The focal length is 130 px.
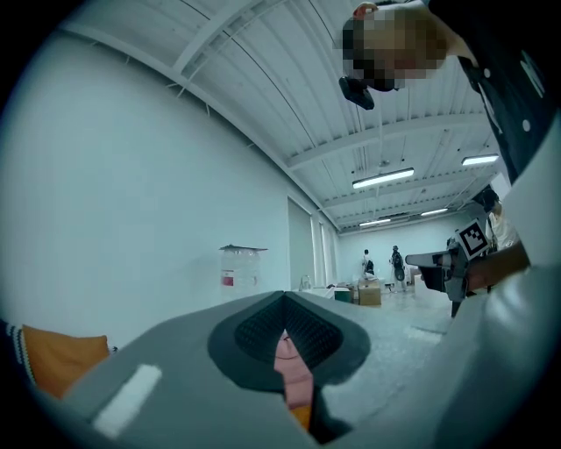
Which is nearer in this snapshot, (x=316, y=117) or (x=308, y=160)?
(x=316, y=117)

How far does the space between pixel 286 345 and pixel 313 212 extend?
307.4 centimetres

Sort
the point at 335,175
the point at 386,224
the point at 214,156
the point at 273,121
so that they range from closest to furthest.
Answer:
1. the point at 214,156
2. the point at 273,121
3. the point at 335,175
4. the point at 386,224

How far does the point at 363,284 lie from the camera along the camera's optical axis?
121.19 inches

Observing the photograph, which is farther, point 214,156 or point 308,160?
point 308,160

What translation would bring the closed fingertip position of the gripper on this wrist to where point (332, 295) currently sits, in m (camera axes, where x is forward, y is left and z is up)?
(1.810, -0.838, -1.100)

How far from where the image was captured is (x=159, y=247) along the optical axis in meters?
0.651

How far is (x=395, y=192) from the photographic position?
2.495m

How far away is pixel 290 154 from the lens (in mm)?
1968

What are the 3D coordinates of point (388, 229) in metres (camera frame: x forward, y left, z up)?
(3.846, -3.754, -0.145)

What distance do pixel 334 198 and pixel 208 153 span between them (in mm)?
3080

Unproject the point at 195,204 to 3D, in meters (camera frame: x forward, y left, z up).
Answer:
(0.912, 0.660, 0.158)

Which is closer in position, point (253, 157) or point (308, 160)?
point (253, 157)

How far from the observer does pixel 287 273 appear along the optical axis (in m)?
1.765

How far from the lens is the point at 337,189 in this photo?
2.913 m

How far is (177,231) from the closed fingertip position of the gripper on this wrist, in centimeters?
97.3

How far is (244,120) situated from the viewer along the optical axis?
1.264 metres

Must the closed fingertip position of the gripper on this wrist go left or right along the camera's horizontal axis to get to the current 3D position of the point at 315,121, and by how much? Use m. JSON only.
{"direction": "right", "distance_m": 0.429}

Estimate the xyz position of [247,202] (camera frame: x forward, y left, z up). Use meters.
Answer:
(1.410, 0.360, 0.252)

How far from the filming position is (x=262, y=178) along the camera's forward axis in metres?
1.722

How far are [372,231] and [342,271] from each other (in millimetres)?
1742

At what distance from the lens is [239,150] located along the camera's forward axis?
144.1 cm

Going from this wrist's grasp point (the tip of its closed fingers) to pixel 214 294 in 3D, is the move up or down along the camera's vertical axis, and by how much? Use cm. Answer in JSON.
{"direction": "down", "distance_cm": 47.7}

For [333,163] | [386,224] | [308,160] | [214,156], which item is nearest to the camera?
[214,156]

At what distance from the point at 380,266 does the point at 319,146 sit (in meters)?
4.312

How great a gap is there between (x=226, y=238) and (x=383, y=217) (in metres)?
4.845

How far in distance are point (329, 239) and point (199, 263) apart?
3834 mm
